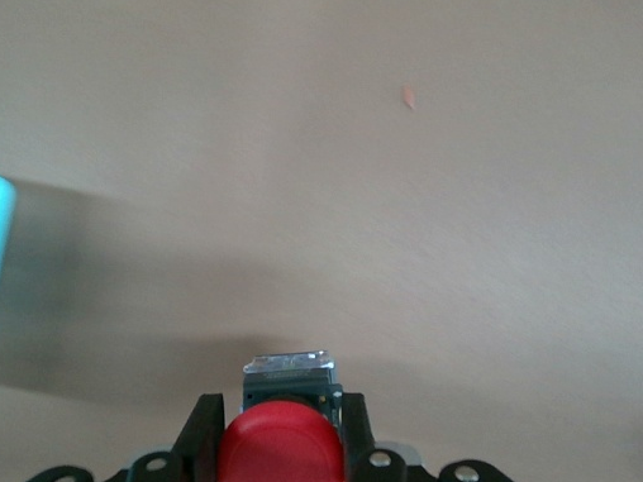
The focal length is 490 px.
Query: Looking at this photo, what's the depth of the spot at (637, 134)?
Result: Depth: 11.1 inches.
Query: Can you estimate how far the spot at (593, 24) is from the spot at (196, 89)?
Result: Looks like 9.0 inches.
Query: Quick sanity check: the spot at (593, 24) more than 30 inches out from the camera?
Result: No.
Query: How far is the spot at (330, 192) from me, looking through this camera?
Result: 10.7 inches from the camera.
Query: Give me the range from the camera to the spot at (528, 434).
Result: The depth is 10.8 inches.
